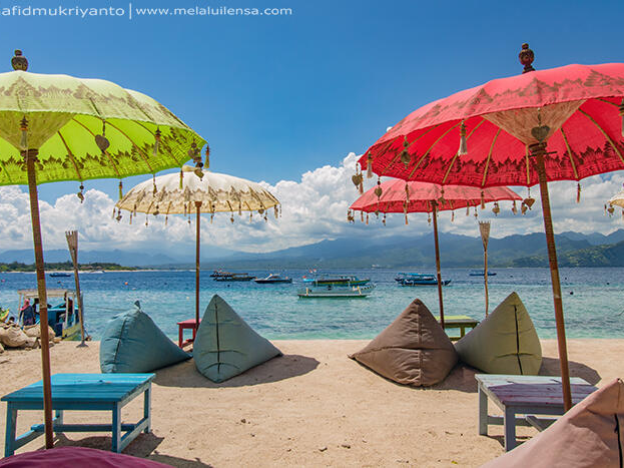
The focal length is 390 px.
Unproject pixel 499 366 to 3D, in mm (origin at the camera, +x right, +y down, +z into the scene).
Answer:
(2412, 1703, 4959)

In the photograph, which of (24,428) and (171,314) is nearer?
(24,428)

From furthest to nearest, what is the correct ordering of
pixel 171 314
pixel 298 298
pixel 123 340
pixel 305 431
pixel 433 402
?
pixel 298 298 → pixel 171 314 → pixel 123 340 → pixel 433 402 → pixel 305 431

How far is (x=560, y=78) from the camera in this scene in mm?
2140

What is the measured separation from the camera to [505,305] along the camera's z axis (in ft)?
16.6

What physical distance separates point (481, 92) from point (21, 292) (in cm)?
1331

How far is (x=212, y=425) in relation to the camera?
12.6ft

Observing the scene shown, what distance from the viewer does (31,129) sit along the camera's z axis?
2.61m

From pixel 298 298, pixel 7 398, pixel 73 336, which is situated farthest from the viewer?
pixel 298 298

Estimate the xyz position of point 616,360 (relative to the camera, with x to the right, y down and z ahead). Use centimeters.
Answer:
(474, 196, 599)

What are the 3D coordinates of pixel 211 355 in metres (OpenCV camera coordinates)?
(-1.41, 1.71, 5.41)

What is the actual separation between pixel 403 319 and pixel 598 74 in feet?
12.3

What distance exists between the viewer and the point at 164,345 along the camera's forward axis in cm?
577

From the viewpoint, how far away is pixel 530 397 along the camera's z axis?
117 inches

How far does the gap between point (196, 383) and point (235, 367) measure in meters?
0.55

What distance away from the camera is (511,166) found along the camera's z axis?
4866 millimetres

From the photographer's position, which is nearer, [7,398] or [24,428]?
[7,398]

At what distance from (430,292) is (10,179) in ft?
140

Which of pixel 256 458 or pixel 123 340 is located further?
pixel 123 340

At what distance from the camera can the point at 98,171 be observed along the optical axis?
397 centimetres

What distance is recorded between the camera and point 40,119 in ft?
8.59

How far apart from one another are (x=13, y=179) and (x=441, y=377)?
537cm

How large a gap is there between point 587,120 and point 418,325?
297 centimetres
